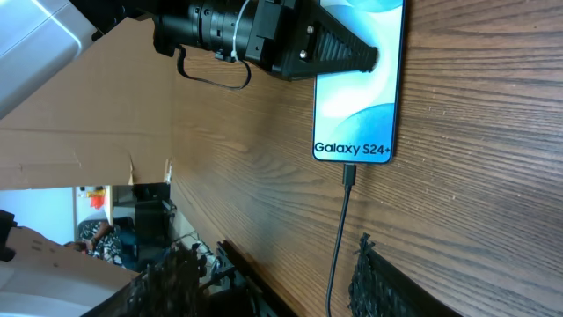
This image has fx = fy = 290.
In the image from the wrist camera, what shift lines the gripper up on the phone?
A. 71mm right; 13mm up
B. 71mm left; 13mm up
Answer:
A
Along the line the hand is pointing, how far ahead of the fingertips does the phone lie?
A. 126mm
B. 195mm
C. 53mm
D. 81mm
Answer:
B
